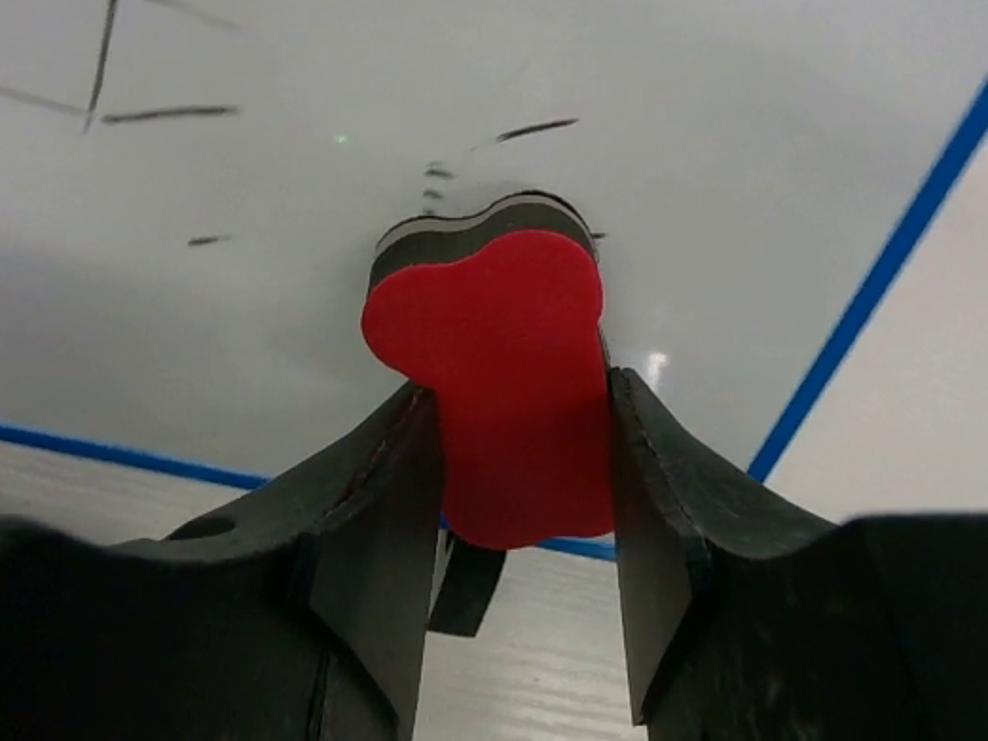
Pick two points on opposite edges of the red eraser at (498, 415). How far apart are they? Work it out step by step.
Actual span ≈ 6.7 cm
Endpoints: (468, 217), (518, 547)
Span in pixels = √((518 - 468)² + (547 - 217)²) = 334 px
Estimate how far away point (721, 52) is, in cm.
13.6
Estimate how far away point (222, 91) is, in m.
0.134
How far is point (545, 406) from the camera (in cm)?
13.6
